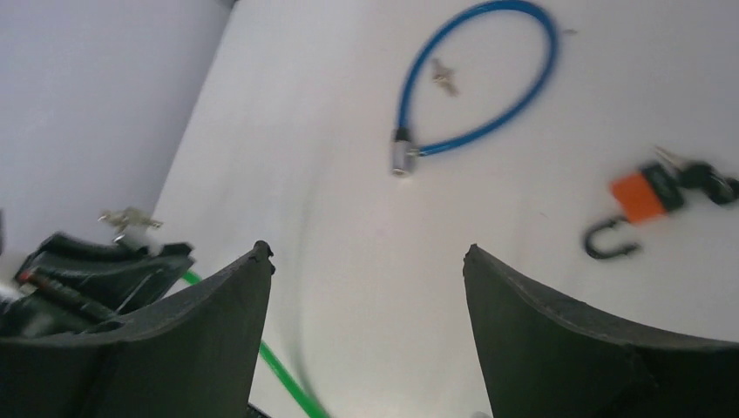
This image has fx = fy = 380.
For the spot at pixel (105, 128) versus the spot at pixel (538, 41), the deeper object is the spot at pixel (105, 128).
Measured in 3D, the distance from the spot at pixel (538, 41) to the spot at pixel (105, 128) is 755 millimeters.
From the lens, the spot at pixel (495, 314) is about 110 millimeters away.
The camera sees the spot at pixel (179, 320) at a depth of 77 millimeters.
